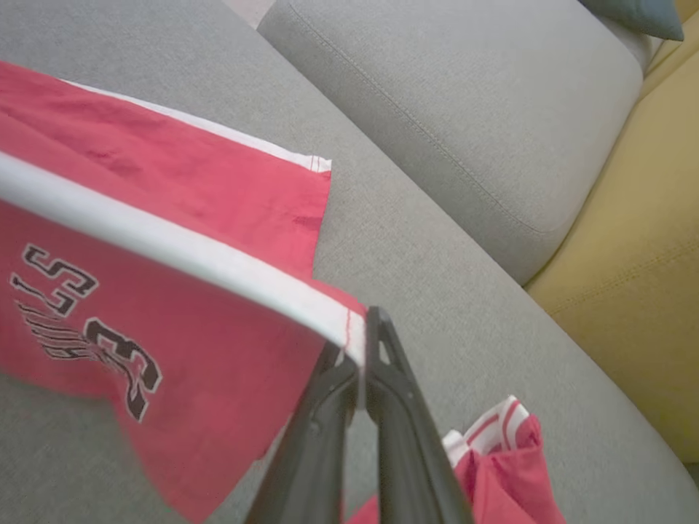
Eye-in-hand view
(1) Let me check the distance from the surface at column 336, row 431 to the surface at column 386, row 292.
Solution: approx 8.2 in
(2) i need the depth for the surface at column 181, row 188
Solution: Somewhere near 9.5 in.
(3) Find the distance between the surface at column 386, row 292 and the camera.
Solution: I'd say 10.6 in.
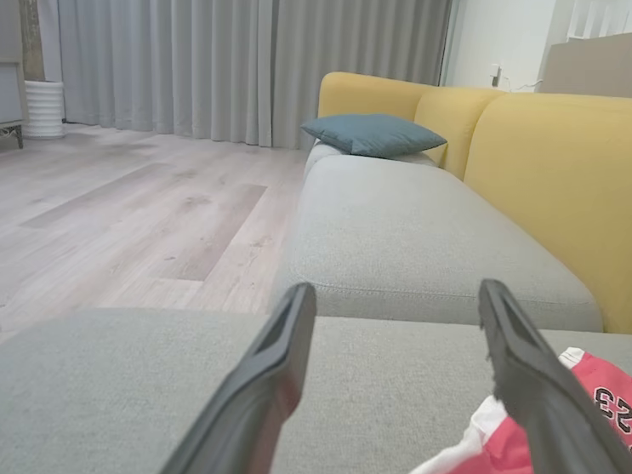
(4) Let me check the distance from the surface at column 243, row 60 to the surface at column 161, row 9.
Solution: approx 27.4 in
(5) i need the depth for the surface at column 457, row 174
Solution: Somewhere near 66.5 in.
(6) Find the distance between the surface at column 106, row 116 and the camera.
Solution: I'd say 150.9 in.
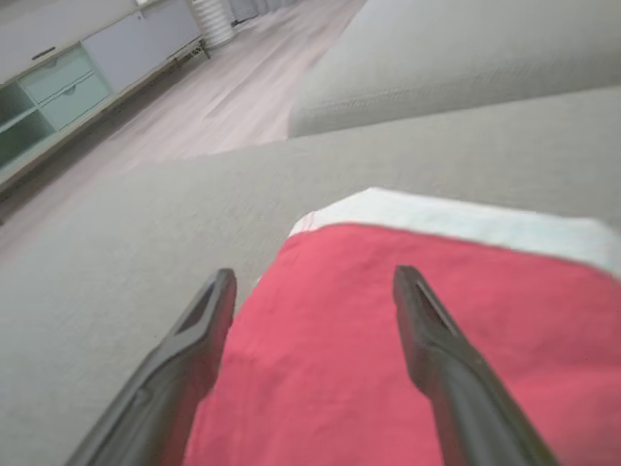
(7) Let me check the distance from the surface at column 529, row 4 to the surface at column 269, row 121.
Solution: approx 45.2 in
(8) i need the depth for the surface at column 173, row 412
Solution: Somewhere near 2.7 in.
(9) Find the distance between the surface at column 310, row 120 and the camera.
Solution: I'd say 22.6 in.
